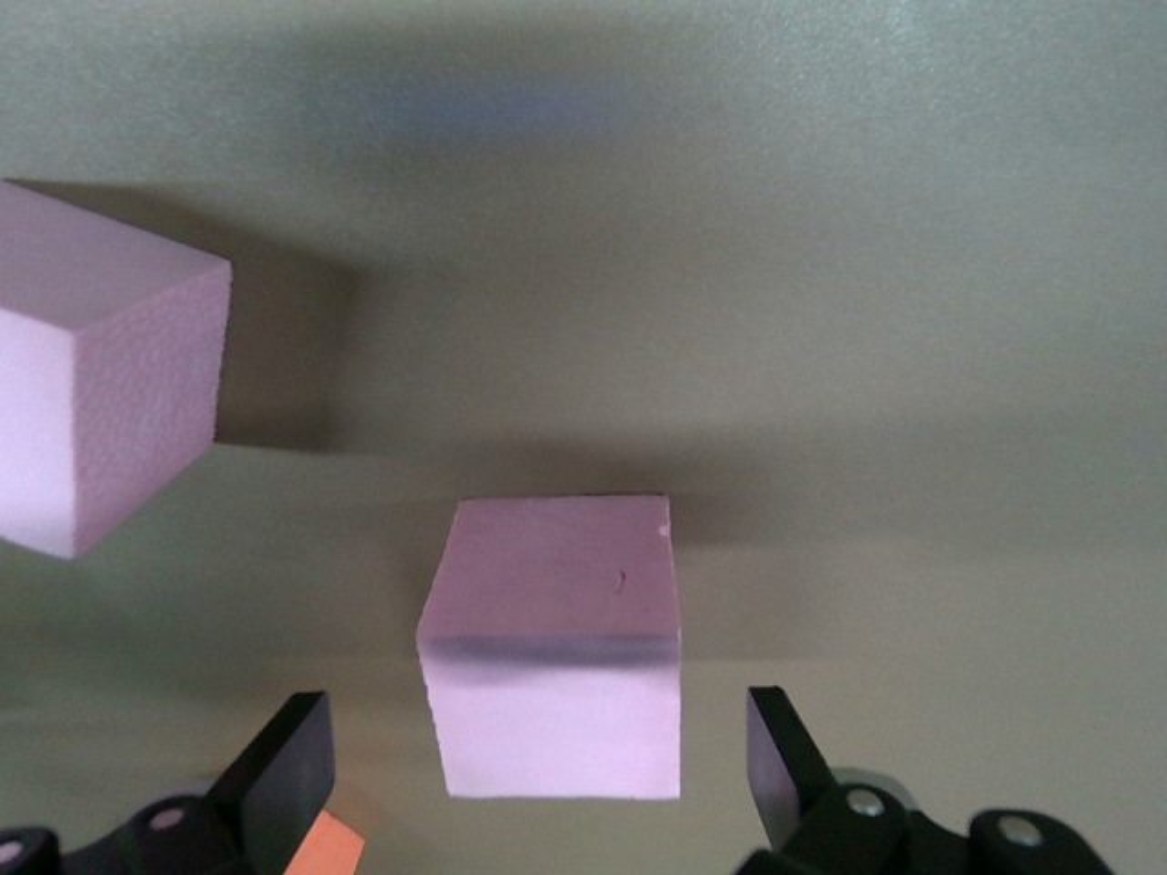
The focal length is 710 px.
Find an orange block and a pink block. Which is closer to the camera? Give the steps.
Orange block: at (321, 848), depth ≈ 29.0 cm
Pink block: at (112, 308), depth ≈ 15.5 cm
Depths: 15.5 < 29.0
Answer: pink block
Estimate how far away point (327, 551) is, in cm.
23.5
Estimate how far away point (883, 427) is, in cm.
19.7
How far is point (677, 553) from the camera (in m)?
0.223
